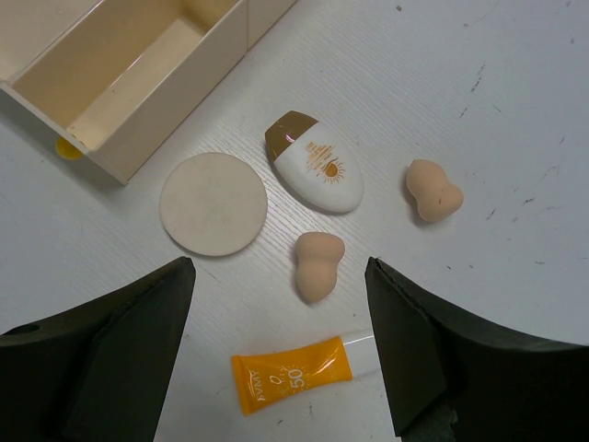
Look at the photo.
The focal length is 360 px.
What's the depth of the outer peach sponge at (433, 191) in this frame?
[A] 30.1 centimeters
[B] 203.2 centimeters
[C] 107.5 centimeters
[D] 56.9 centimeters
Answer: A
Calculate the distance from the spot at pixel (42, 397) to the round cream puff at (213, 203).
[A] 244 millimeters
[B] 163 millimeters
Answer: A
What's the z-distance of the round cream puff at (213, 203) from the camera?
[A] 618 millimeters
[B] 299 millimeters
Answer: B
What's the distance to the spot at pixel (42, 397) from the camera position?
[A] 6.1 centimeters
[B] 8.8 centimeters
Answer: A
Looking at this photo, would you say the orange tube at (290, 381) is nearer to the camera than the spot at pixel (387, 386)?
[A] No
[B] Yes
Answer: A
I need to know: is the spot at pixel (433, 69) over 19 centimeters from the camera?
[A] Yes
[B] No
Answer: A
